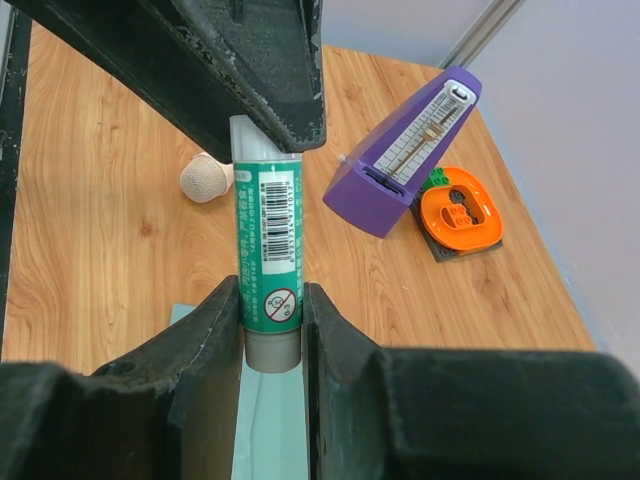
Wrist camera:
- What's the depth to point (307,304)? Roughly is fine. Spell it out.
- Twelve centimetres
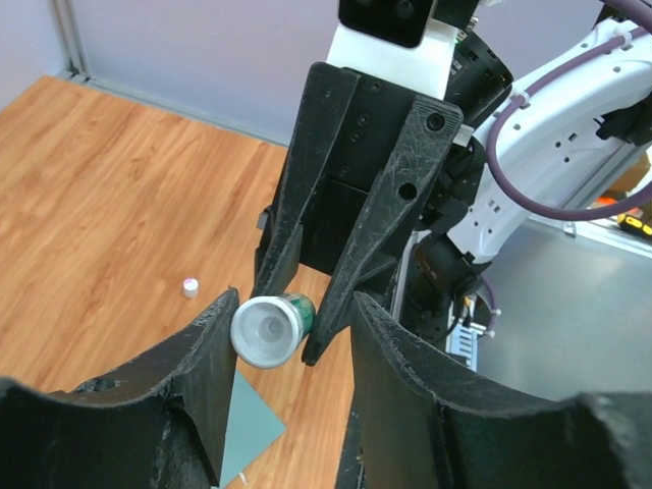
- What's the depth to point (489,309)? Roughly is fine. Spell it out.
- Sixty-nine centimetres
